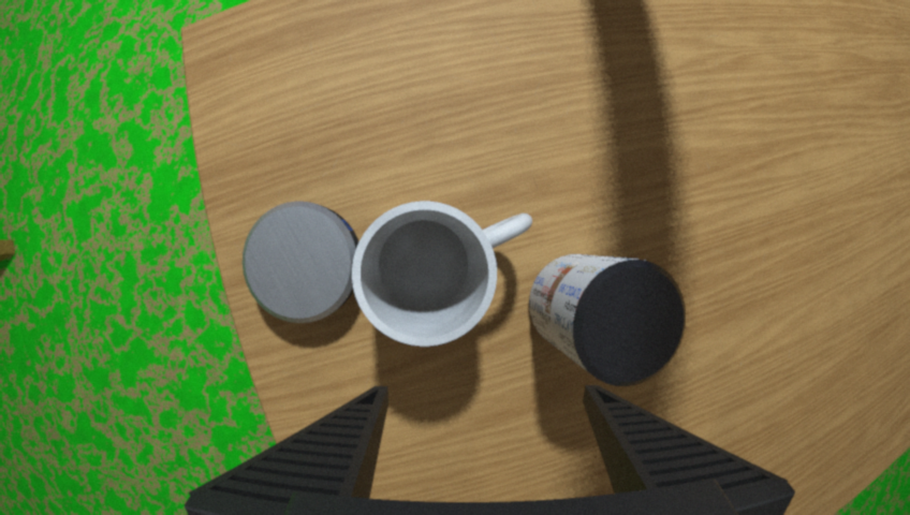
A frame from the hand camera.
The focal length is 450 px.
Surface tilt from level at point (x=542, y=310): 90°
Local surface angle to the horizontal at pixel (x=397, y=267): 0°
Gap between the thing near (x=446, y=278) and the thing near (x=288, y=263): 0.8 centimetres
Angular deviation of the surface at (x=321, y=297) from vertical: 90°
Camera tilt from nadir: 5°
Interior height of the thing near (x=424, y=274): 9.8 centimetres
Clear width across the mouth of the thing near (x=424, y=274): 6.7 centimetres
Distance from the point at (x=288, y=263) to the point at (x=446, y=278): 11.6 centimetres
